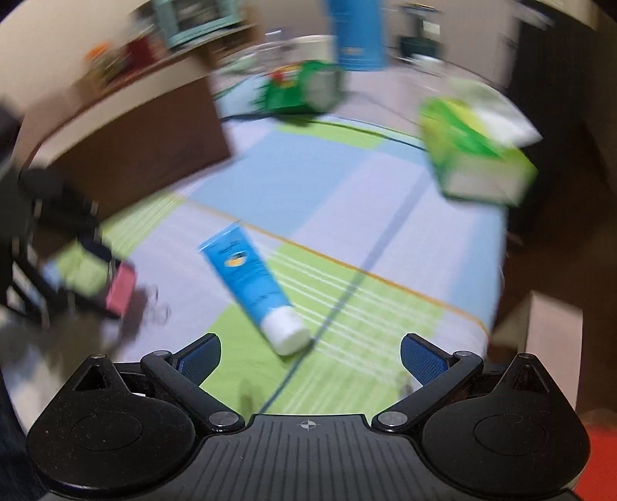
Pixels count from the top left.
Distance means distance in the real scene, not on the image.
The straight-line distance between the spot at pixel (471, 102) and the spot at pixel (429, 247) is 192 millimetres.
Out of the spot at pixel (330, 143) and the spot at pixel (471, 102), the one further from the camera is the spot at pixel (330, 143).
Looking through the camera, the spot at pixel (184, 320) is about 236 millimetres away.
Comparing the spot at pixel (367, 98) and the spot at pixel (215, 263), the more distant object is the spot at pixel (367, 98).
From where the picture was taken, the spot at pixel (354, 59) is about 510 millimetres away.
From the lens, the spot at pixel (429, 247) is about 251 millimetres away.
